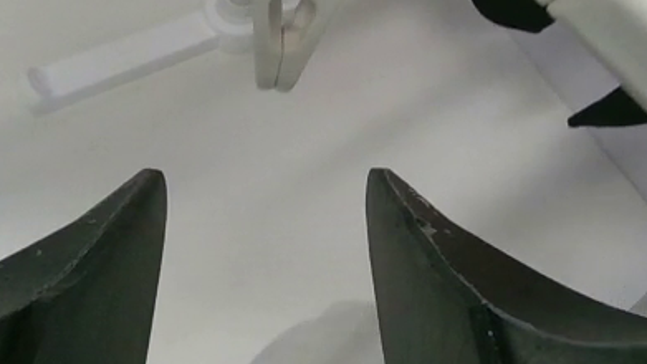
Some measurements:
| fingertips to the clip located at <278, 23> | 4 cm |
